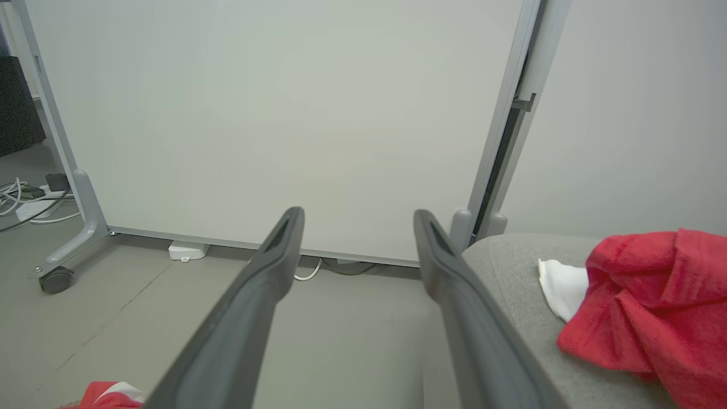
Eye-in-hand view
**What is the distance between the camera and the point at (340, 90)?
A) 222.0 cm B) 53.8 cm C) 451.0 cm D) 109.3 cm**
B

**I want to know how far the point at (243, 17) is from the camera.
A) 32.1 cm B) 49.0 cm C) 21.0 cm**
B

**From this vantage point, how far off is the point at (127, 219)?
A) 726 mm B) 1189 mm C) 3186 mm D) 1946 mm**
A

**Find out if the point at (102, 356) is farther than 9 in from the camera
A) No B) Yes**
B

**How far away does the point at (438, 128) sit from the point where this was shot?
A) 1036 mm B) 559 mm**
B

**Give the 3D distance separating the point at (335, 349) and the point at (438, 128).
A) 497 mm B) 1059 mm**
A

